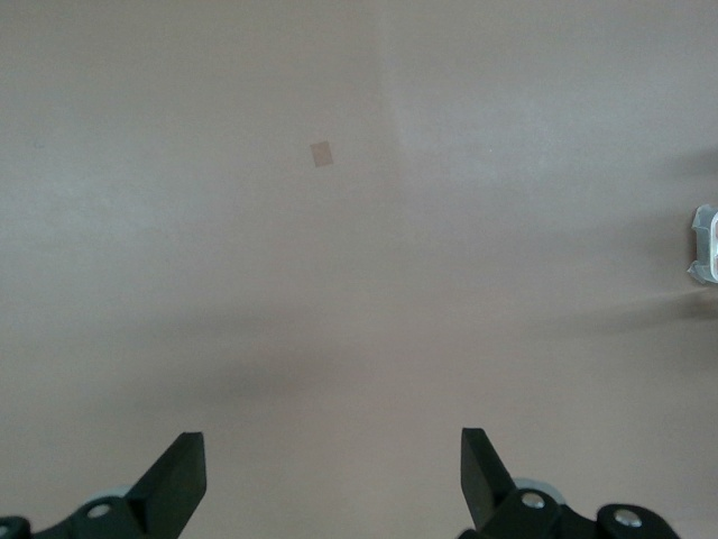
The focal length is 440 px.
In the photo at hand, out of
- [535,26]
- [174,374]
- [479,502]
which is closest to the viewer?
[479,502]

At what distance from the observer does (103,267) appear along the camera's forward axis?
571mm

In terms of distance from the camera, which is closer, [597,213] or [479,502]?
[479,502]

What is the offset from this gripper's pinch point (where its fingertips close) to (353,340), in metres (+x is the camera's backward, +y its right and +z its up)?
(-0.417, -0.001, -0.026)

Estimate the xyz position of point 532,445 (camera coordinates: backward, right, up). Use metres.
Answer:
(-0.596, 0.234, -0.236)

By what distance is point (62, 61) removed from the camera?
0.543 metres

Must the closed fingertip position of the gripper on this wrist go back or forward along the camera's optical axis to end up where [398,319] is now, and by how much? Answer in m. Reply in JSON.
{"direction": "forward", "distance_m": 0.413}

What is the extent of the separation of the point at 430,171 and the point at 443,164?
19mm

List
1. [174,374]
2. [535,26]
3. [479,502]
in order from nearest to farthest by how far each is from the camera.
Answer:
[479,502] → [535,26] → [174,374]

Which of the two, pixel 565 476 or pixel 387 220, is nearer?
pixel 387 220

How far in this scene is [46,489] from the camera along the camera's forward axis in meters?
0.606

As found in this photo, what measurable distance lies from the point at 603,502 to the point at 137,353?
26.62 inches

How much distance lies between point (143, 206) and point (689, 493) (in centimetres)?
84.1

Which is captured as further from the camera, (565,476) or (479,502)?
(565,476)

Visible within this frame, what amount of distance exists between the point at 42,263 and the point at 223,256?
0.798 feet

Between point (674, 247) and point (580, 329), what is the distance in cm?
16.2

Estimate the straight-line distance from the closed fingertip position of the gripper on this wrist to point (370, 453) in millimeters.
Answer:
472

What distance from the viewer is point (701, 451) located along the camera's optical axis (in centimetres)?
59.6

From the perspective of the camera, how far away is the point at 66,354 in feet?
1.918

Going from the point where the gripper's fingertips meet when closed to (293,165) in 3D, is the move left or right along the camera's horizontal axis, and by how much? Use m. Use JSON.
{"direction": "left", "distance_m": 0.078}

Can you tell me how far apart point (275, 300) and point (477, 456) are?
472mm

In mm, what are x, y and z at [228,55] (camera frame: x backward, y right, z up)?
(-541, -168, 274)

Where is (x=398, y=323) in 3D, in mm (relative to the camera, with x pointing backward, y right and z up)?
(-578, 48, -66)

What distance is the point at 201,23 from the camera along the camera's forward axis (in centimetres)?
53.7

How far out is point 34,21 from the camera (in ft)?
1.764

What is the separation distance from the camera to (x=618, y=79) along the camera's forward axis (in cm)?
54.3

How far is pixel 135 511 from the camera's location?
111mm
